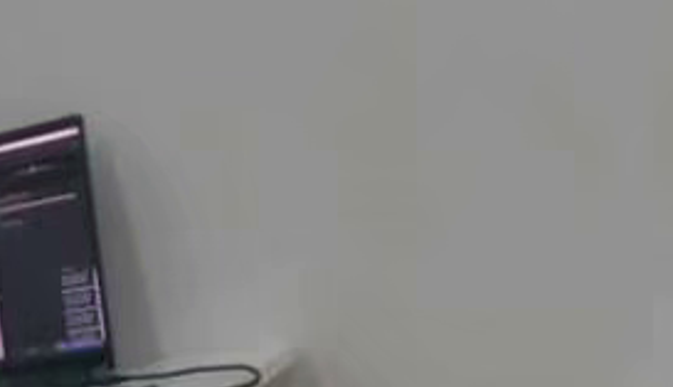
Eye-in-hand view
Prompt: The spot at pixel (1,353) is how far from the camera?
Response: 839 mm.

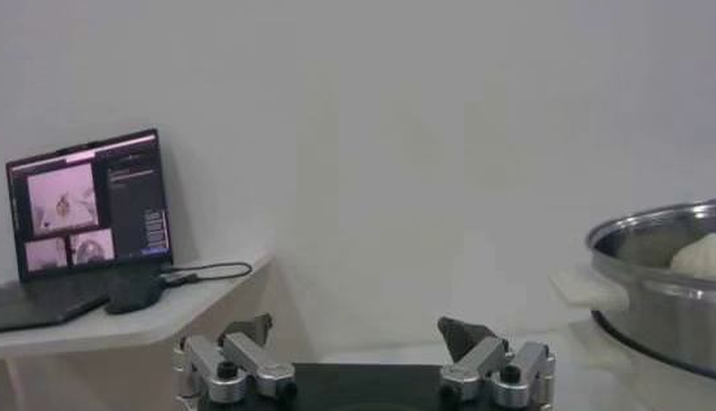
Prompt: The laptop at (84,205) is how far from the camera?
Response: 805 mm.

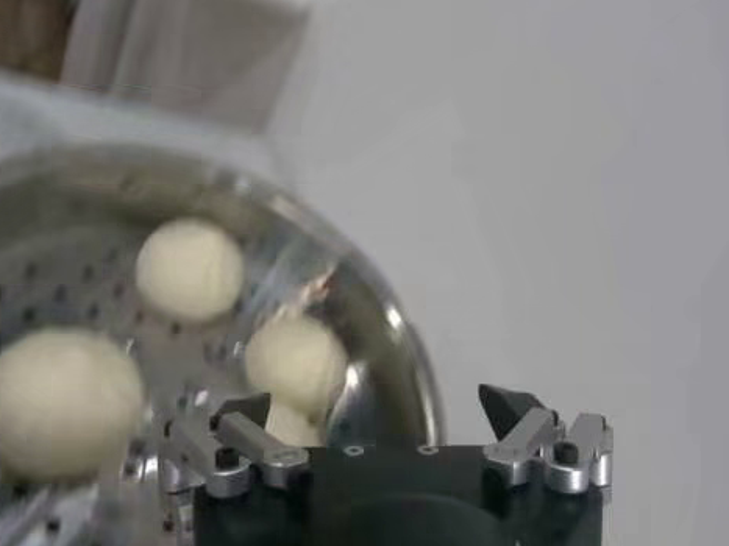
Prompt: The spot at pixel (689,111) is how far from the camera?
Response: 412 mm.

